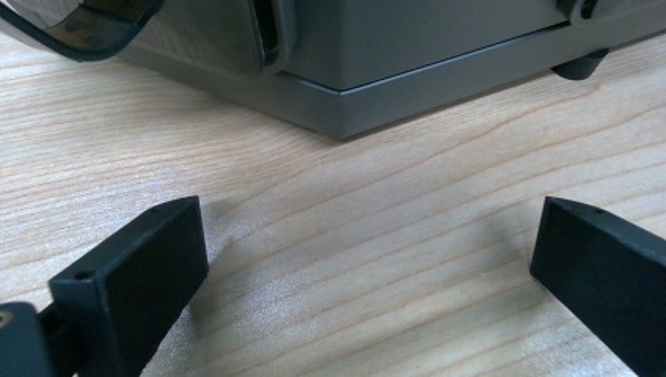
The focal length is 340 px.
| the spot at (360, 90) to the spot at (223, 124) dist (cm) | 6.5 |
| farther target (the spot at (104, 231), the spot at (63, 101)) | spot at (63, 101) |
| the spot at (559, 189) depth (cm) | 12.9 |
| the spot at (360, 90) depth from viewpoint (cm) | 10.6 |
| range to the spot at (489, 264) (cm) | 11.5 |
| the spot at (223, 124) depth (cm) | 14.1 |
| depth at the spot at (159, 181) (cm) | 12.8 |
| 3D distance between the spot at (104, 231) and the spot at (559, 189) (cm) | 16.7 |
